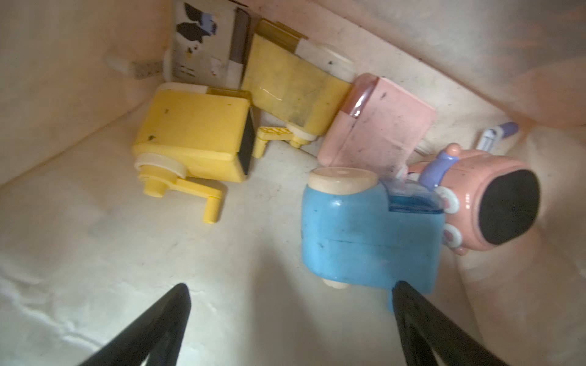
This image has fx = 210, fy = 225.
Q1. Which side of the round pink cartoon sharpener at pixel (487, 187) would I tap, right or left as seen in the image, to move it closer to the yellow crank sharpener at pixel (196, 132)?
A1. Right

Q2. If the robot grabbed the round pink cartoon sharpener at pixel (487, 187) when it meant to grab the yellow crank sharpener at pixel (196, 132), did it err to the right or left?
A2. Right

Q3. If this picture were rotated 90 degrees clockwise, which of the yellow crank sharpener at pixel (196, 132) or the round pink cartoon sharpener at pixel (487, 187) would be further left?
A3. The round pink cartoon sharpener

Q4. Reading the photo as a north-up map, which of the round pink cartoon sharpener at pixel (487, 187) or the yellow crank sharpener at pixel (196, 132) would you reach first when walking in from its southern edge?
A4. The round pink cartoon sharpener

